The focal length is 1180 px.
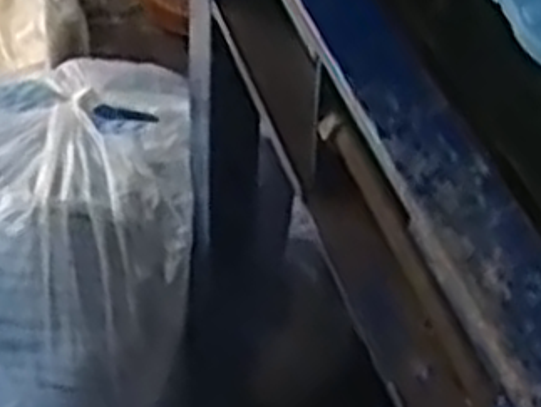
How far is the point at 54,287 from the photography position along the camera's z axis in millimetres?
854

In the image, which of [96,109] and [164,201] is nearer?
[164,201]

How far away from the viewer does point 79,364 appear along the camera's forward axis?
2.839 ft

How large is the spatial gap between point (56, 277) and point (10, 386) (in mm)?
85

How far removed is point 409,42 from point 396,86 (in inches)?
1.94

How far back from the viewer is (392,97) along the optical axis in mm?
488

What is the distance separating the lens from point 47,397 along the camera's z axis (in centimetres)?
86.1

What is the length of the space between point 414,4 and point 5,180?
17.19 inches

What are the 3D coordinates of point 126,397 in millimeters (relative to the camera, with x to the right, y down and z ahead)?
(-107, 144, 884)

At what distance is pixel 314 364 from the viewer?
107.2 centimetres

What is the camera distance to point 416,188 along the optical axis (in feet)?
1.468

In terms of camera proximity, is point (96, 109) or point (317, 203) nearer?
point (317, 203)

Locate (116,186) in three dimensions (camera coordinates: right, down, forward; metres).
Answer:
(-0.115, -0.013, 0.891)

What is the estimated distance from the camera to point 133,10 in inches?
77.32

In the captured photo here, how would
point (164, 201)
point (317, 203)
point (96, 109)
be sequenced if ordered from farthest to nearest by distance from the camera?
point (96, 109) → point (164, 201) → point (317, 203)

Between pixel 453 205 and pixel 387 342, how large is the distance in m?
0.098

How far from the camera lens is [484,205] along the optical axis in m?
0.446

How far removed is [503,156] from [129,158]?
1.533 feet

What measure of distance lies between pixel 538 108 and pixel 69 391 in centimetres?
48.0

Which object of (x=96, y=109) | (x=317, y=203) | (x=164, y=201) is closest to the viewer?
(x=317, y=203)

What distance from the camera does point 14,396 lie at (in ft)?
2.808

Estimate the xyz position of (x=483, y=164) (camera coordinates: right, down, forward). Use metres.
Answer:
(0.084, -0.015, 0.466)
